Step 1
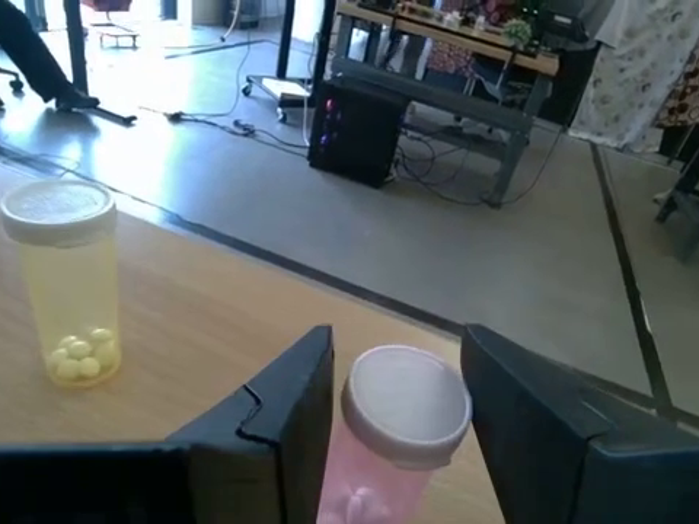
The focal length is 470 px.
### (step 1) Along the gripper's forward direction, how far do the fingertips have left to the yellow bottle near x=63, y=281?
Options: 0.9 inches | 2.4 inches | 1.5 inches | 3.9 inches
0.9 inches

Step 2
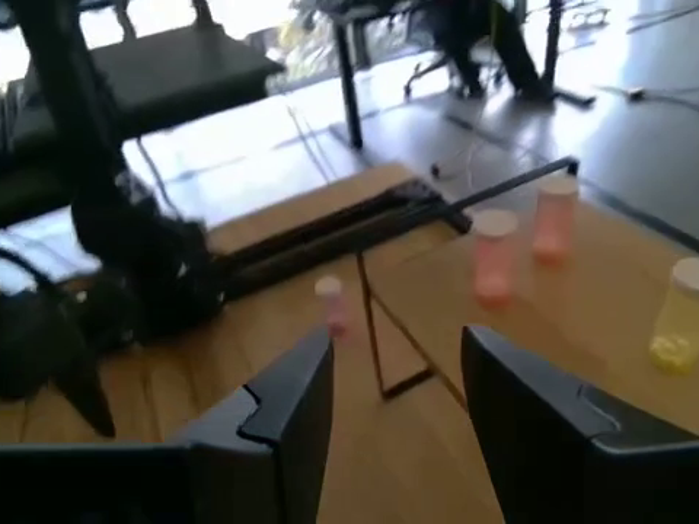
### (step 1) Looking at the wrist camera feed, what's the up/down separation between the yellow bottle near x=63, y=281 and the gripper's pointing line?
0.2 inches up

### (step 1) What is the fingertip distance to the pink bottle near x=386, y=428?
1.0 inches

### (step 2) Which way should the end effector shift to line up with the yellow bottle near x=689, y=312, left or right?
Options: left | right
right

